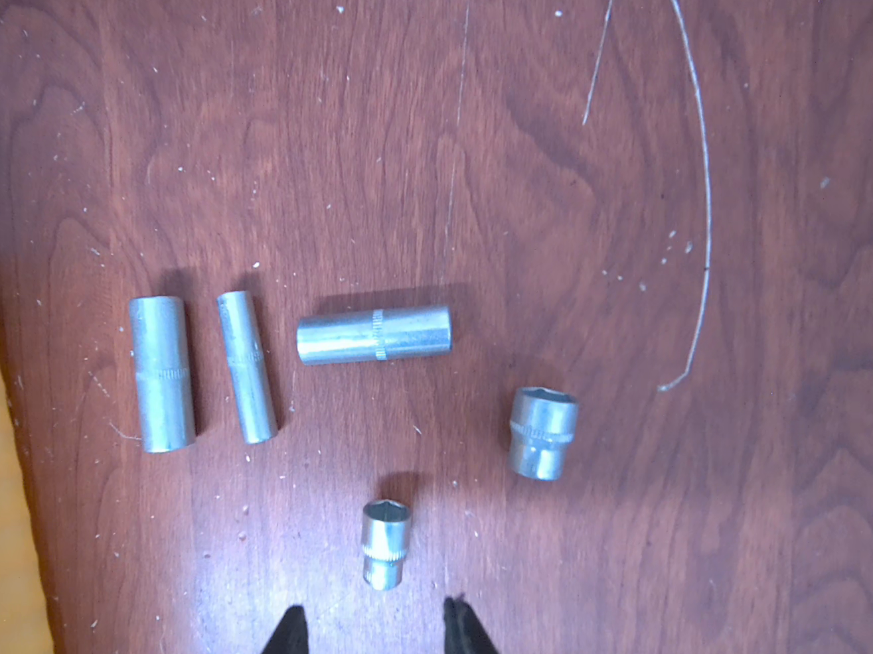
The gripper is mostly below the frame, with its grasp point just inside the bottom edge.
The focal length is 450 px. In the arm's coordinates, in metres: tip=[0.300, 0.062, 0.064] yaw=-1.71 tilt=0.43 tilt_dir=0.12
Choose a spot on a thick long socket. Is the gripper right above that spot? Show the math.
Thick long socket: at (162, 373)
Spot straight below the gripper: (406, 550)
Error right in the picture ≈ -0.080 m
Error up in the picture ≈ 0.050 m
Picture right, in the arm's axes = (cos(yaw), sin(yaw)) = (cos(-1.71), sin(-1.71)) = (-0.139, -0.990)
Picture up, in the arm's axes = (-sin(yaw), cos(yaw)) = (0.990, -0.139)
Move = error right × picture right + error up × picture up = -0.080 × (-0.139, -0.990) + 0.050 × (0.990, -0.139) = (0.061, 0.072) m
Goal = tip + move = (0.300, 0.062) + (0.061, 0.072) = (0.361, 0.134) m
Distance to move = √(0.061² + 0.072²) = 0.094 m
Lined up (within 0.02 m)? 0.094 ≥ 0.02, so no
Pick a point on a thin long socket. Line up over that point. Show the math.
Thin long socket: at (246, 366)
Spot straight below the gripper: (406, 550)
Error right in the picture ≈ -0.053 m
Error up in the picture ≈ 0.052 m
Picture right, in the arm's axes = (cos(yaw), sin(yaw)) = (cos(-1.71), sin(-1.71)) = (-0.139, -0.990)
Picture up, in the arm's axes = (-sin(yaw), cos(yaw)) = (0.990, -0.139)
Move = error right × picture right + error up × picture up = -0.053 × (-0.139, -0.990) + 0.052 × (0.990, -0.139) = (0.059, 0.045) m
Goal = tip + move = (0.300, 0.062) + (0.059, 0.045) = (0.359, 0.107) m
Distance to move = √(0.059² + 0.045²) = 0.074 m
Lined up before the move (within 0.02 m)? 0.074 ≥ 0.02, so no
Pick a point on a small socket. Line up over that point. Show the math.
Small socket: at (384, 545)
Spot straight below the gripper: (406, 550)
Error right in the picture ≈ -0.006 m
Error up in the picture ≈ 0.002 m
Picture right, in the arm's axes = (cos(yaw), sin(yaw)) = (cos(-1.71), sin(-1.71)) = (-0.139, -0.990)
Picture up, in the arm's axes = (-sin(yaw), cos(yaw)) = (0.990, -0.139)
Move = error right × picture right + error up × picture up = -0.006 × (-0.139, -0.990) + 0.002 × (0.990, -0.139) = (0.003, 0.006) m
Goal = tip + move = (0.300, 0.062) + (0.003, 0.006) = (0.303, 0.068) m
Distance to move = √(0.003² + 0.006²) = 0.007 m
Lined up before the move (within 0.02 m)? 0.007 < 0.02, so yes
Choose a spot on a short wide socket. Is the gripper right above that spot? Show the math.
Short wide socket: at (542, 432)
Spot straight below the gripper: (406, 550)
Error right in the picture ≈ 0.038 m
Error up in the picture ≈ 0.036 m
Picture right, in the arm's axes = (cos(yaw), sin(yaw)) = (cos(-1.71), sin(-1.71)) = (-0.139, -0.990)
Picture up, in the arm's axes = (-sin(yaw), cos(yaw)) = (0.990, -0.139)
Move = error right × picture right + error up × picture up = 0.038 × (-0.139, -0.990) + 0.036 × (0.990, -0.139) = (0.030, -0.043) m
Goal = tip + move = (0.300, 0.062) + (0.030, -0.043) = (0.330, 0.019) m
Distance to move = √(0.030² + (-0.043)²) = 0.052 m
Lined up (within 0.02 m)? 0.052 ≥ 0.02, so no
